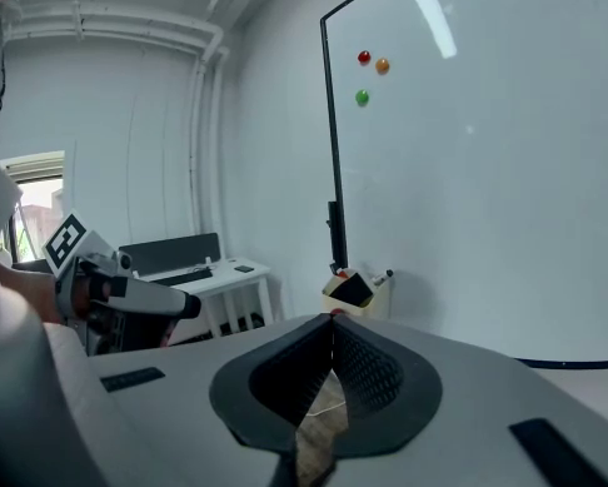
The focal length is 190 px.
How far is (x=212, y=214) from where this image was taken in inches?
65.33

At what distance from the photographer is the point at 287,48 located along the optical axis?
0.987 metres

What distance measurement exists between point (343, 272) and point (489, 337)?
0.324 m

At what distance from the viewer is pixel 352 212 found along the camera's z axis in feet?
1.358

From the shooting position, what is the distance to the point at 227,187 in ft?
5.644

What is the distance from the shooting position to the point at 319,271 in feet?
3.618

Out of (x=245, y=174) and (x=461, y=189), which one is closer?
(x=461, y=189)

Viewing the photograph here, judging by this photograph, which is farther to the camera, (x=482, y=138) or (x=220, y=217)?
(x=220, y=217)

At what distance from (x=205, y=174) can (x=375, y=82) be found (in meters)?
1.696

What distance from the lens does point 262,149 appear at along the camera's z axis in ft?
4.499

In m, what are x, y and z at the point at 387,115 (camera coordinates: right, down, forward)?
(0.157, -0.250, 0.294)

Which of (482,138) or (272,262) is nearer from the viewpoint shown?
(482,138)

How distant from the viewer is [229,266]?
1.498m

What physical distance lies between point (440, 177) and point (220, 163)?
73.29 inches

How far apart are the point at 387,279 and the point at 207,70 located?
7.858 feet

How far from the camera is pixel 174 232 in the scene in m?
1.495

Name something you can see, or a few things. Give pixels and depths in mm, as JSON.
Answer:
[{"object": "eraser", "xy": [350, 289], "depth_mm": 349}, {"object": "whiteboard box", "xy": [374, 299], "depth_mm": 331}]

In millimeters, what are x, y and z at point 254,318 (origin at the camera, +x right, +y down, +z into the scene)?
(-515, 769, 1912)
